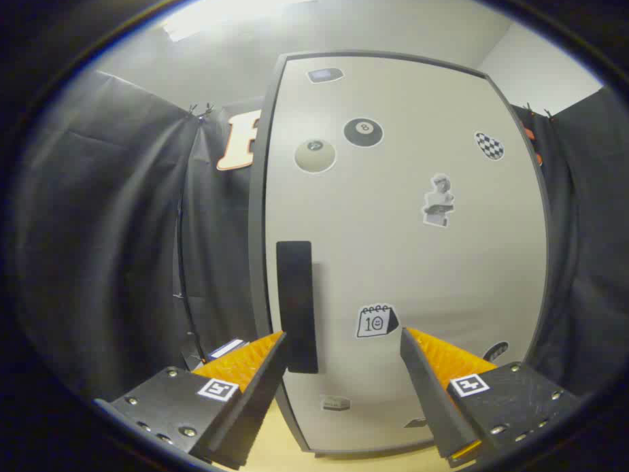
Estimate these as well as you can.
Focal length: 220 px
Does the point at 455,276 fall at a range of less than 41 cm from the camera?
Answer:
yes
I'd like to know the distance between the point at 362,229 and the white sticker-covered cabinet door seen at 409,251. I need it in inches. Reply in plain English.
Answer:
The Euclidean distance from the point at 362,229 to the white sticker-covered cabinet door seen at 409,251 measures 1.9 in.
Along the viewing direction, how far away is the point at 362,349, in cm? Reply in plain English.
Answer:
The point at 362,349 is at a depth of 18.2 cm.
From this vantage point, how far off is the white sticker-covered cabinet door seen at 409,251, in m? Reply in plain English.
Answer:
The camera is separated from the white sticker-covered cabinet door seen at 409,251 by 0.184 m.
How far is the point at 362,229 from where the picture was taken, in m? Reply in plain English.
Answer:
The point at 362,229 sits 0.190 m from the camera.
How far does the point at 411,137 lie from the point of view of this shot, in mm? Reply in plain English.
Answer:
Seen from the camera, the point at 411,137 lies at a depth of 193 mm.
